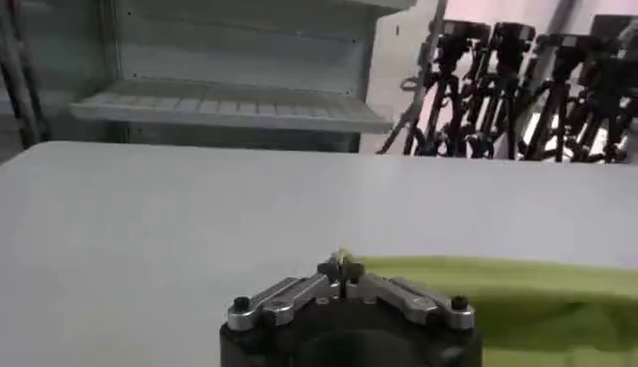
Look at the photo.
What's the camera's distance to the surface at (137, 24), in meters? Around 1.091 m.
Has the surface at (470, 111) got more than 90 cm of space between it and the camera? Yes
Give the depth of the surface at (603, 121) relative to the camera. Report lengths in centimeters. The surface at (603, 121) sits about 141.0 cm away.
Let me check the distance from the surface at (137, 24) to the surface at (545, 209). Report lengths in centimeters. Approximately 126.4 cm.
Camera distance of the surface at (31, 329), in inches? The surface at (31, 329) sits about 8.3 in away.
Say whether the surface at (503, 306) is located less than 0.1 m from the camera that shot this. No
